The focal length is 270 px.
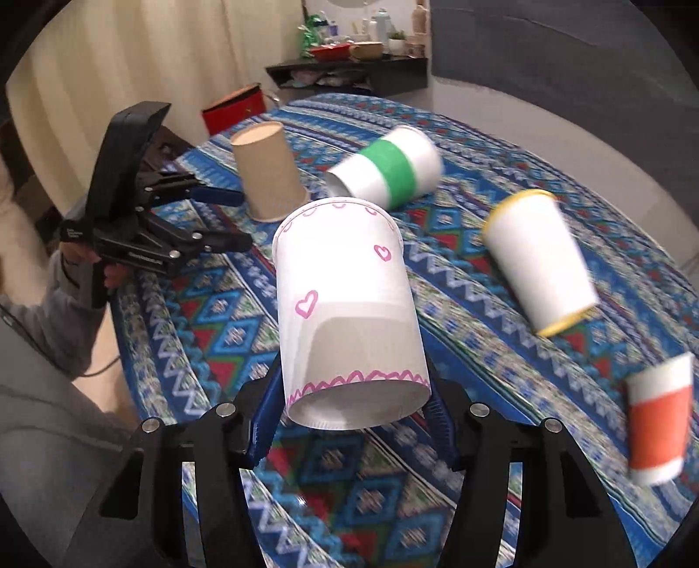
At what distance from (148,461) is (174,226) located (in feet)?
0.54

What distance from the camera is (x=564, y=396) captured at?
133mm

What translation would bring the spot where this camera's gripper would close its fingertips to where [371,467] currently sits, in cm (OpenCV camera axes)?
(1.3, 6.4, 0.0)

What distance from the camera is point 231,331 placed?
18.7cm

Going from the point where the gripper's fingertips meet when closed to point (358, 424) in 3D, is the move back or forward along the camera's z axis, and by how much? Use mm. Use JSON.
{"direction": "back", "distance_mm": 30}

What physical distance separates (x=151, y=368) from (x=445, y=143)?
44.2cm

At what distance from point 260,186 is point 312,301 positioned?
0.18 metres

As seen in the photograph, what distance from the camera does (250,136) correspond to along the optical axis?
20.3 centimetres

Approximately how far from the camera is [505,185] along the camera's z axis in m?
0.27

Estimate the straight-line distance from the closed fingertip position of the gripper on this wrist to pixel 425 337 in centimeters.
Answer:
6.8

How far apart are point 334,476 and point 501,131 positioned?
1.04 m

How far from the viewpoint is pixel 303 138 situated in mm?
374

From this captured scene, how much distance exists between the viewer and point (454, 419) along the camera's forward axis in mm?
70

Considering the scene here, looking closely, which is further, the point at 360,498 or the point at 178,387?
the point at 178,387

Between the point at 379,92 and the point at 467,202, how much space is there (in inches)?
27.82

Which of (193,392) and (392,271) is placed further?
(193,392)

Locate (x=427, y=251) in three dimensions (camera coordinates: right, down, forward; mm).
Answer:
(67, -33, 216)

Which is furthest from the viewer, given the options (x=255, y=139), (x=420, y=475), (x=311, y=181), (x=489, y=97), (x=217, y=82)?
(x=217, y=82)

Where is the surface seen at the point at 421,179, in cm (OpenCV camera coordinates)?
(6.5, -9.8, 21.6)

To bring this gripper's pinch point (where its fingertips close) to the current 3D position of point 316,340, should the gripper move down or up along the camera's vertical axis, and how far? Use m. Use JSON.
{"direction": "up", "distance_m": 0.021}

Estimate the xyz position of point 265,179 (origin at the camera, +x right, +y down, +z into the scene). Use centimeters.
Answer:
(-7.5, -10.1, 22.1)

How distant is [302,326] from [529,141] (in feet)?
3.25

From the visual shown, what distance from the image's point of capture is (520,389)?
14.4 cm

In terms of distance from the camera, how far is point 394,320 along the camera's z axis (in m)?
0.09

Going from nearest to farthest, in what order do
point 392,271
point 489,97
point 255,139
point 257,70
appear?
point 392,271 < point 255,139 < point 489,97 < point 257,70

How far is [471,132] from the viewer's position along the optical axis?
36.5cm

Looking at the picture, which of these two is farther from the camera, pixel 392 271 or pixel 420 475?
pixel 420 475
